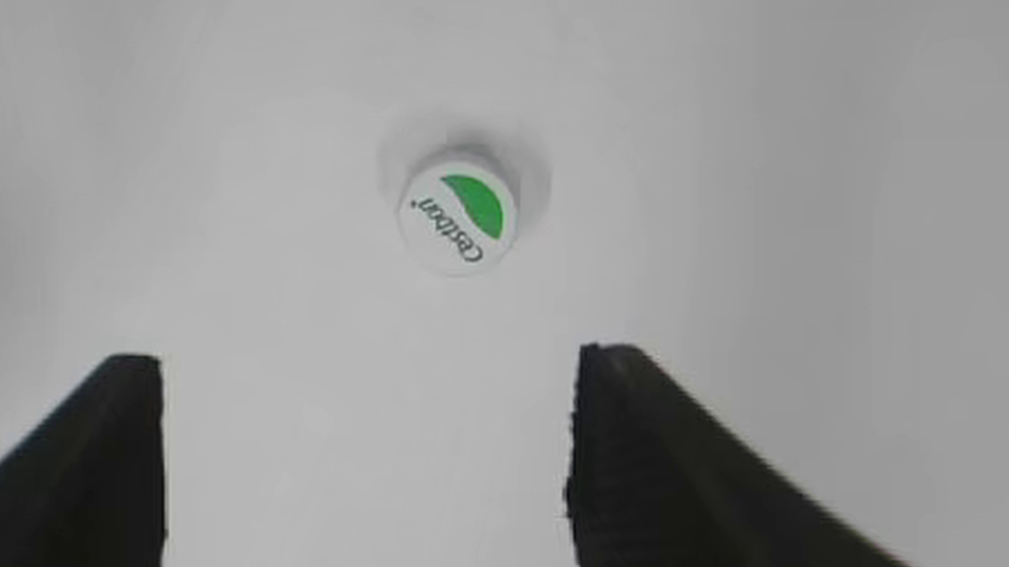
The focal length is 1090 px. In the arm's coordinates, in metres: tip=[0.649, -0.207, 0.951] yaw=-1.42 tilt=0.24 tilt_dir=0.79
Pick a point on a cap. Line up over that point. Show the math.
Cap: at (458, 214)
Where the gripper would land: (451, 156)
Offset right in the picture ≈ 0.003 m
Offset up in the picture ≈ -0.016 m
Picture right, in the arm's axes = (cos(yaw), sin(yaw)) = (cos(-1.42), sin(-1.42)) = (0.150, -0.989)
Picture up, in the arm's axes = (-sin(yaw), cos(yaw)) = (0.989, 0.150)
Move = offset right * picture right + offset up * picture up = 0.003 * (0.150, -0.989) + (-0.016) * (0.989, 0.150) = (-0.015, -0.005) m
New position = tip + move = (0.649, -0.207) + (-0.015, -0.005) = (0.634, -0.212) m
Length of the move = sqrt((-0.015)^2 + (-0.005)^2) = 0.016 m
Lined up already (within 0.02 m)? 0.016 < 0.02, so yes
